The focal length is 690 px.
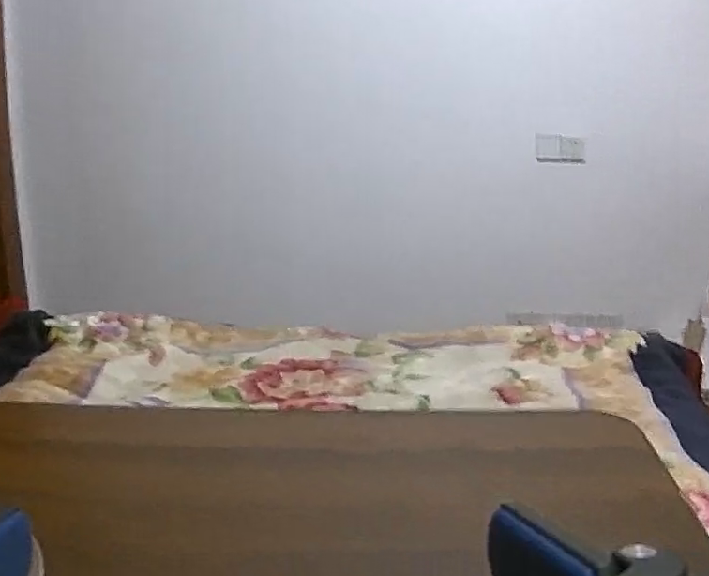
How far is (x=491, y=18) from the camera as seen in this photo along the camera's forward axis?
2.03 metres

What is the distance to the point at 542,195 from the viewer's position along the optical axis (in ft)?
7.01

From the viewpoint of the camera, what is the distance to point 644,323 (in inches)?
86.32

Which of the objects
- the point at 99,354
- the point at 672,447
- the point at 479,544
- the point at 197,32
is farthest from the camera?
the point at 197,32

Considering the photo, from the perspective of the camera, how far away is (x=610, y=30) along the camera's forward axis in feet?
6.56

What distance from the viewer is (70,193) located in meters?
2.23

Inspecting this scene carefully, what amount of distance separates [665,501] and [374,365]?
1015 millimetres

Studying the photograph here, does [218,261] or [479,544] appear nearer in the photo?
[479,544]

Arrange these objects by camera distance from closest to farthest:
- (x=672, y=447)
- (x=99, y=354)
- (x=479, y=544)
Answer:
(x=479, y=544) < (x=672, y=447) < (x=99, y=354)

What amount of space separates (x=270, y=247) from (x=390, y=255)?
1.273 feet

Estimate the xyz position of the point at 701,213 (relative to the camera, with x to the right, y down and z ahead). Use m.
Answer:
(1.163, -0.267, 2.096)

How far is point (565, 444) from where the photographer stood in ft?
1.64

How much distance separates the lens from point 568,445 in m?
0.50

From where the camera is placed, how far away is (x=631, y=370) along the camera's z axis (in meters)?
1.32

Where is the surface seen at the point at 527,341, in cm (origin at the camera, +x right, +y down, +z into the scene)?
(38.4, 11.4, 149.4)

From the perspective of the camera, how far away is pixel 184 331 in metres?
1.56

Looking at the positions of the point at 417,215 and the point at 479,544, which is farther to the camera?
the point at 417,215

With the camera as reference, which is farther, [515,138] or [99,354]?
[515,138]

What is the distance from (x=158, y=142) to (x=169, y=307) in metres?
0.56

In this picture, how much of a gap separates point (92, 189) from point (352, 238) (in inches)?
35.43

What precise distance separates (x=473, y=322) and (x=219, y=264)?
852 mm

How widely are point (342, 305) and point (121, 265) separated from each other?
771mm

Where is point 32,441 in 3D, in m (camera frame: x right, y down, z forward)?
(-0.261, 0.123, 0.510)
